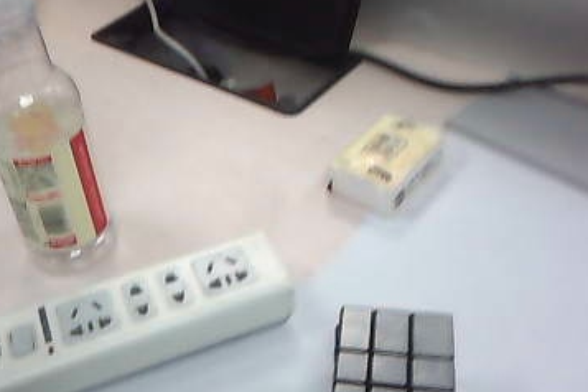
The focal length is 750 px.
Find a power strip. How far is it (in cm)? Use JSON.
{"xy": [46, 351], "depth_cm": 43.4}
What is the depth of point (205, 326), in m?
0.450
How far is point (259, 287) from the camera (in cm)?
45.4
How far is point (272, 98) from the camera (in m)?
0.667
